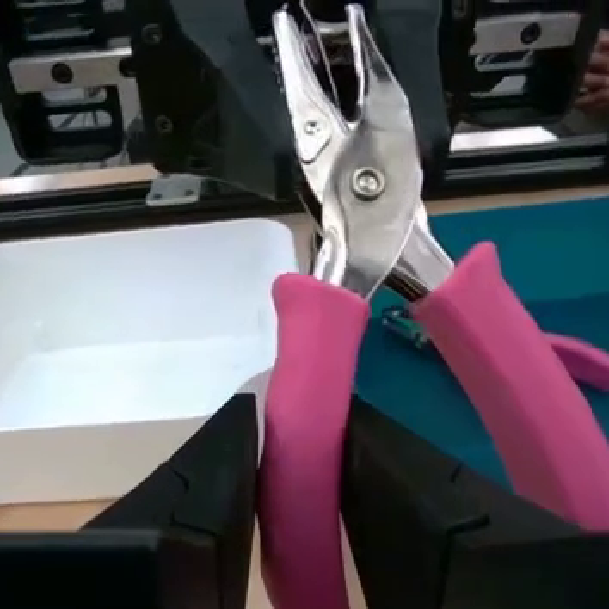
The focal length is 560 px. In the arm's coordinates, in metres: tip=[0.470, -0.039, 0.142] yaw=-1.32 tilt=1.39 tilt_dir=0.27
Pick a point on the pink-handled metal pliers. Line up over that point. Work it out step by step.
Pink-handled metal pliers: at (358, 153)
Spot straight below the gripper: (290, 412)
Offset right in the picture: about 0.017 m
Offset up in the picture: about 0.017 m
Picture right, in the arm's axes = (cos(yaw), sin(yaw)) = (cos(-1.32), sin(-1.32)) = (0.248, -0.969)
Picture up, in the arm's axes = (-sin(yaw), cos(yaw)) = (0.969, 0.248)
Move = offset right * picture right + offset up * picture up = 0.017 * (0.248, -0.969) + 0.017 * (0.969, 0.248) = (0.021, -0.012) m
Goal = tip + move = (0.470, -0.039) + (0.021, -0.012) = (0.491, -0.051) m
Distance to move = sqrt(0.021^2 + (-0.012)^2) = 0.024 m
Lined up before moving (within 0.02 m)? 0.024 >= 0.02, so no
